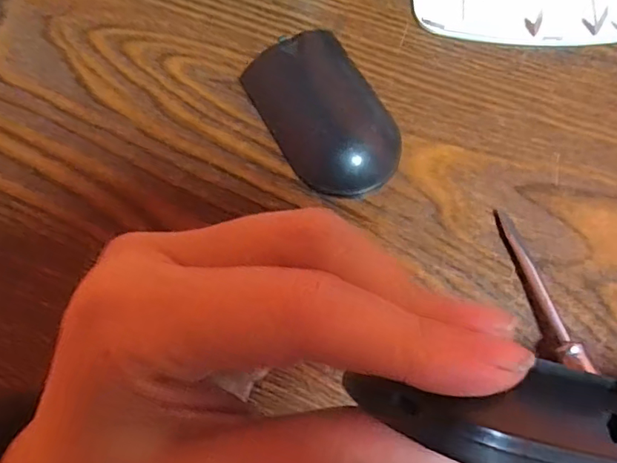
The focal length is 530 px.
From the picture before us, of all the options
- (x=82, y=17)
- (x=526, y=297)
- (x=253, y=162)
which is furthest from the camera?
(x=82, y=17)

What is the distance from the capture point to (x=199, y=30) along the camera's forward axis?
0.823 feet

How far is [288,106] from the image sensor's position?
0.765 feet

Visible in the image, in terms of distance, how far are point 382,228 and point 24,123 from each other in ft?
0.541

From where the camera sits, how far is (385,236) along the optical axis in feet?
0.712

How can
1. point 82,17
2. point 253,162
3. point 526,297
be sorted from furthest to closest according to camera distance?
1. point 82,17
2. point 253,162
3. point 526,297

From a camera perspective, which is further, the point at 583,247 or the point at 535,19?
the point at 535,19

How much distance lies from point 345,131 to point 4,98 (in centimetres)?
15.5

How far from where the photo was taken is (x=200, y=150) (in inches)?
9.18

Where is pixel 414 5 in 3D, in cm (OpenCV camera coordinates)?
(5.1, -10.8, 25.2)

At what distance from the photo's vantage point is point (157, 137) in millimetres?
235

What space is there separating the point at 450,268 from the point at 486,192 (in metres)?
0.038

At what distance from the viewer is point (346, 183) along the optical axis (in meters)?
0.226

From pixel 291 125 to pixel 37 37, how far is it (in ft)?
0.429

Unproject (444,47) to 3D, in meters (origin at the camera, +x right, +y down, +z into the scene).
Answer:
(0.064, -0.086, 0.246)

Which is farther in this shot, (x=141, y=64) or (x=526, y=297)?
(x=141, y=64)

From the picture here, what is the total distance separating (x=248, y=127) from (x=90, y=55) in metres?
0.085

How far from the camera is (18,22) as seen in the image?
0.255 metres

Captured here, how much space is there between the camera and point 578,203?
21.9cm

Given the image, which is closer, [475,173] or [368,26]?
[475,173]

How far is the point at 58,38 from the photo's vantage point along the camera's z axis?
9.93 inches

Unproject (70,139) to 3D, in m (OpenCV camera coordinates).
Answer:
(-0.105, -0.041, 0.236)

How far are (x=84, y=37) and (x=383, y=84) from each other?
14.3 centimetres
